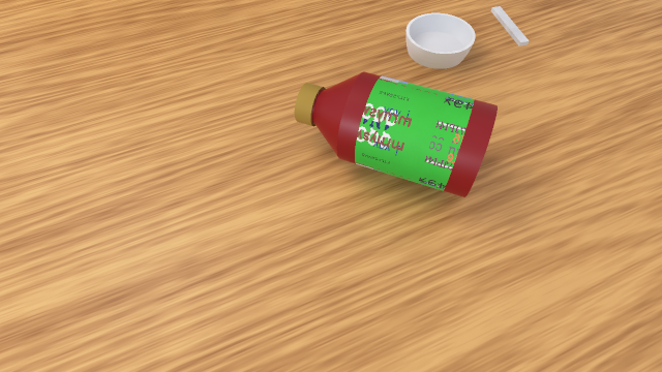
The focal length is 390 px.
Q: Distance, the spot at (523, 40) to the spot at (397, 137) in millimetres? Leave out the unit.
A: 227
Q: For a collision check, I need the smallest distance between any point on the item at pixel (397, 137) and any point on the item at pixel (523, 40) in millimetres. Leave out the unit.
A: 151
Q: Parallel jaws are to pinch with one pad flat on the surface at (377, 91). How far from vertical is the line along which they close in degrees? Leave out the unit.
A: 5
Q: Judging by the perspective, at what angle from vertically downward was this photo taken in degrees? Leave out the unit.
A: 35
